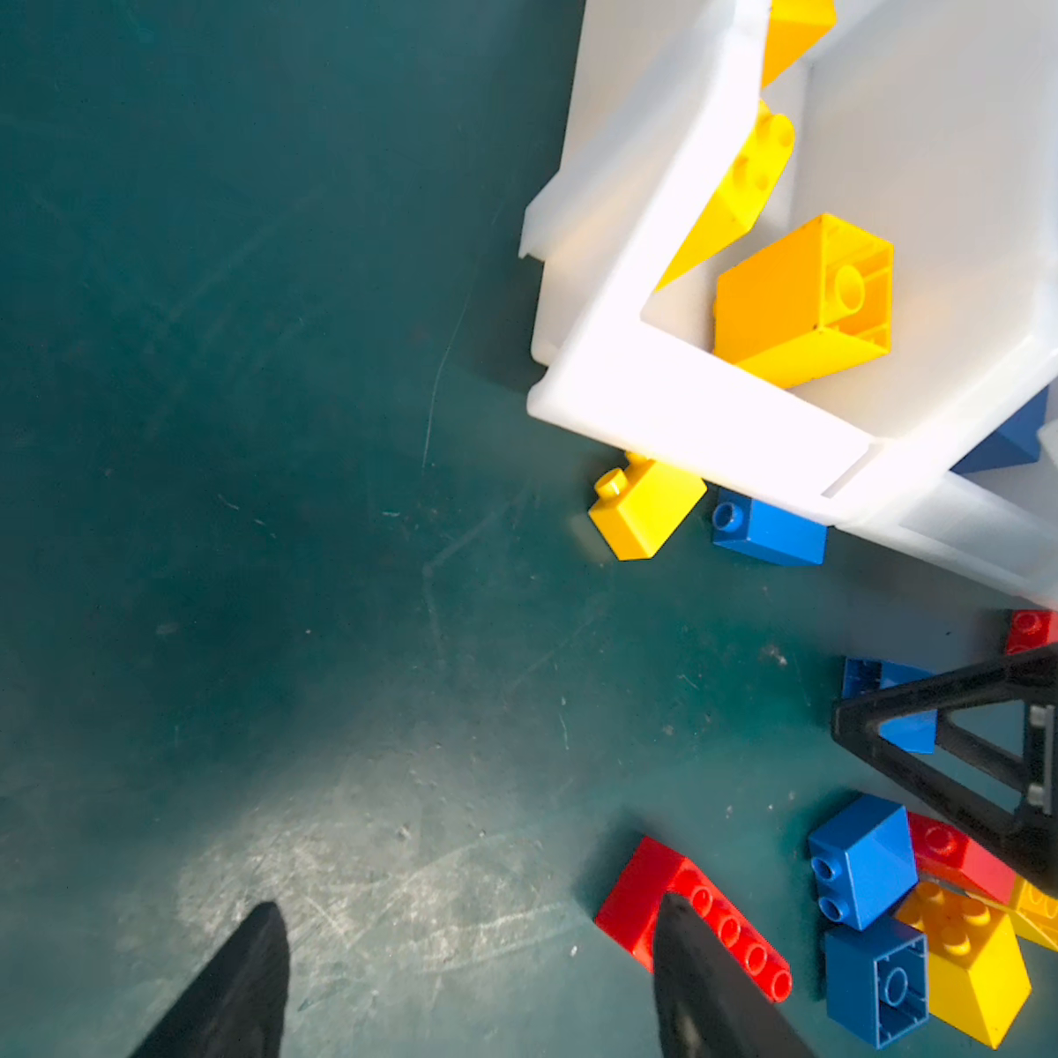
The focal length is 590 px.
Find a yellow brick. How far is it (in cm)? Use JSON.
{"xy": [980, 982], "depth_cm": 22.3}
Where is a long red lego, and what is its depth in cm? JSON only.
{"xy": [663, 872], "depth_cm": 18.2}
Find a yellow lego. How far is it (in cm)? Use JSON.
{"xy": [804, 299], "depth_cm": 17.0}
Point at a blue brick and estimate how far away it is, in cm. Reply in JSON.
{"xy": [862, 846], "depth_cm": 21.7}
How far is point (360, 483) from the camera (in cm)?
15.6
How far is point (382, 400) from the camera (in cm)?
15.8
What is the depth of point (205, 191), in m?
0.14
